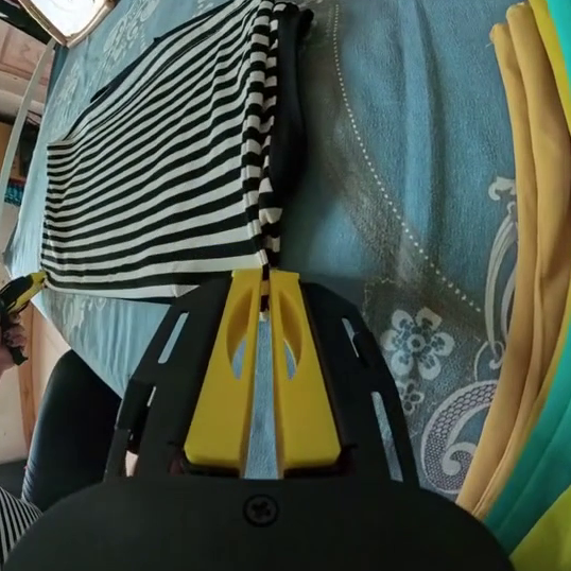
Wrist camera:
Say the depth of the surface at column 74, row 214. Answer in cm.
Roughly 45.4 cm
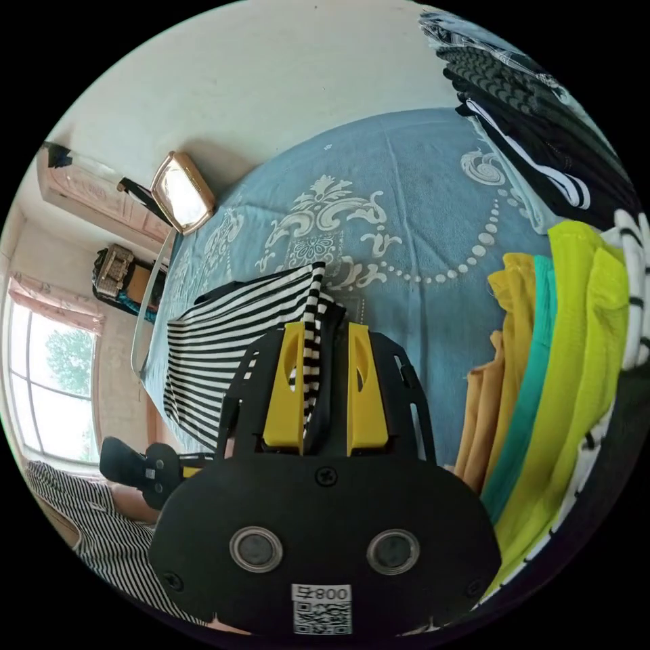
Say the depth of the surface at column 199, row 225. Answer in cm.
Roughly 77.1 cm
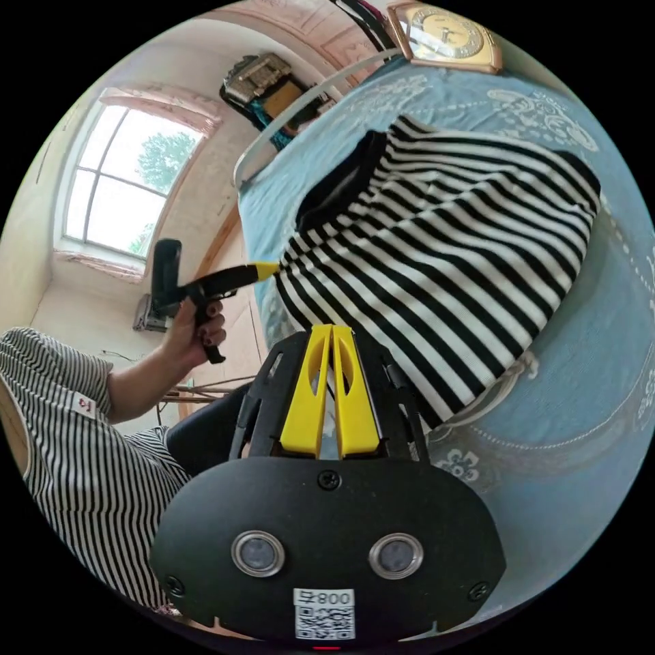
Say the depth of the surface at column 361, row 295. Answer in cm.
Roughly 21.3 cm
